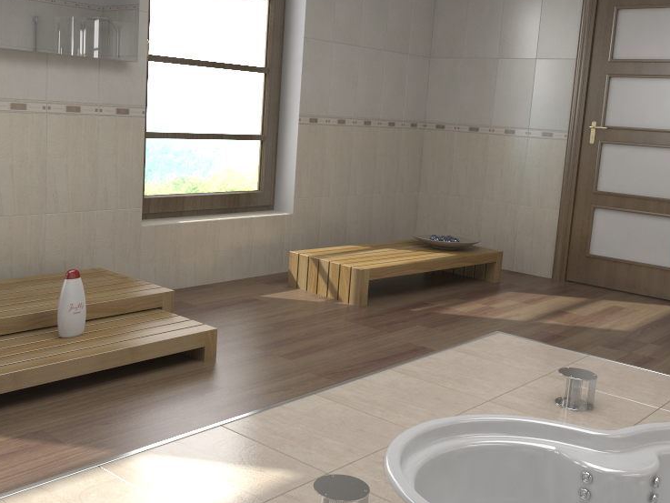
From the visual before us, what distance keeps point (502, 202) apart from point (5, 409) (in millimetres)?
4235

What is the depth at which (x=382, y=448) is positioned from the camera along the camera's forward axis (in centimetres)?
274

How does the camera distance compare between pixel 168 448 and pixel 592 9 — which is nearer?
pixel 168 448

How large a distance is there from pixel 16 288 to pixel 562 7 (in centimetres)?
415

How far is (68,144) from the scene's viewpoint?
13.4 ft

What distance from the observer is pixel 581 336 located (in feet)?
14.4

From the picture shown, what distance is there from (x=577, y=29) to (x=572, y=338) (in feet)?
8.03

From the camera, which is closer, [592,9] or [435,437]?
[435,437]

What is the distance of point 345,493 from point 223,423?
83 cm

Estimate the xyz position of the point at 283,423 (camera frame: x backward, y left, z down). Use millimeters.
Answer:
(-2885, 186, 613)

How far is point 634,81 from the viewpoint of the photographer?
5487mm

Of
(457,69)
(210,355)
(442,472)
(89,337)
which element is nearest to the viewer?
(442,472)

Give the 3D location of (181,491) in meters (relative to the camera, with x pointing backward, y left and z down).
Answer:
(-2.33, 0.44, 0.69)

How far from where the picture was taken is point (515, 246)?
612 centimetres

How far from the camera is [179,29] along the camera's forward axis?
186 inches

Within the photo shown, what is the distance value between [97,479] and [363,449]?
869mm

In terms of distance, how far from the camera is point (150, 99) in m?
4.65

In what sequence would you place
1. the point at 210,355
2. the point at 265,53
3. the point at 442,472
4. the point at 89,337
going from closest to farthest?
the point at 442,472
the point at 89,337
the point at 210,355
the point at 265,53

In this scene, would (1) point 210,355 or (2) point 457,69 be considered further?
(2) point 457,69

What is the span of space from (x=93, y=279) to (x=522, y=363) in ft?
6.89

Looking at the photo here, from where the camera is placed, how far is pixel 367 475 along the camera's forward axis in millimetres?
2529

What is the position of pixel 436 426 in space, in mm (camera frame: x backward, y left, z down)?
(-2936, -365, 628)

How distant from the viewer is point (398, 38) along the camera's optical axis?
6.08 metres
